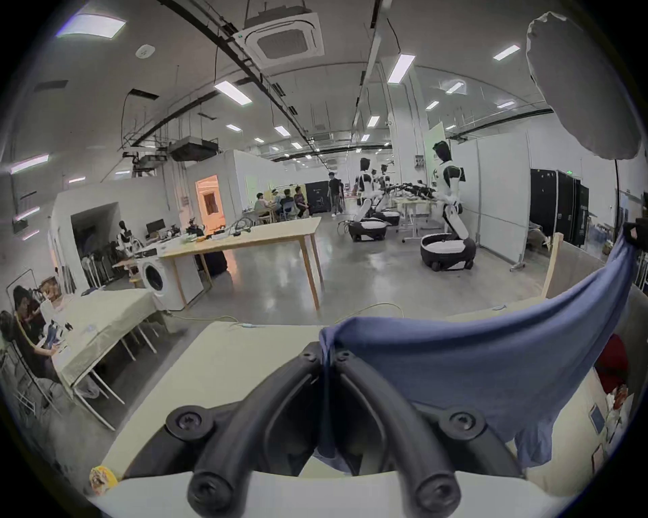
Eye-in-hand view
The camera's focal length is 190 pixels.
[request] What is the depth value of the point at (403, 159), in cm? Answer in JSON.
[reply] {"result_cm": 459.2}
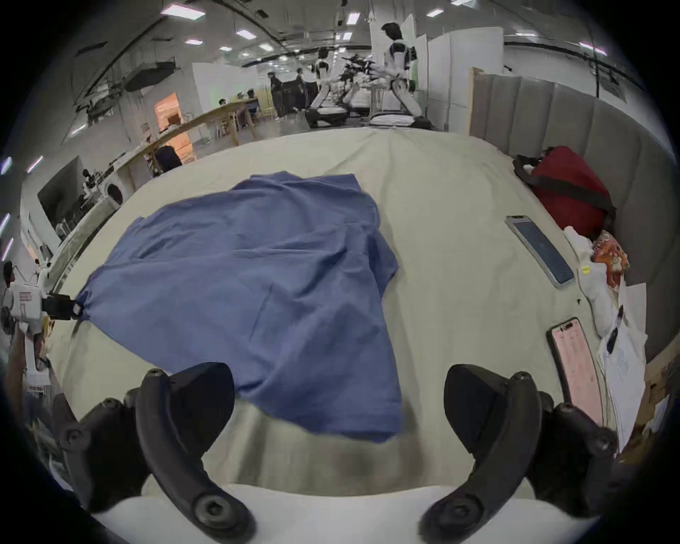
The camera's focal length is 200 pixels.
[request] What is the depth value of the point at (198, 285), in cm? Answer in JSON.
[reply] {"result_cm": 19.7}
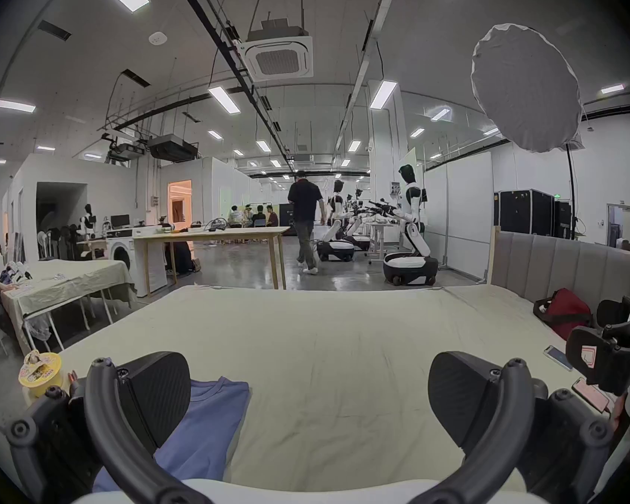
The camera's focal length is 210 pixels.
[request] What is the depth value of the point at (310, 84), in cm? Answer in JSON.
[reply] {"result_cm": 513.4}
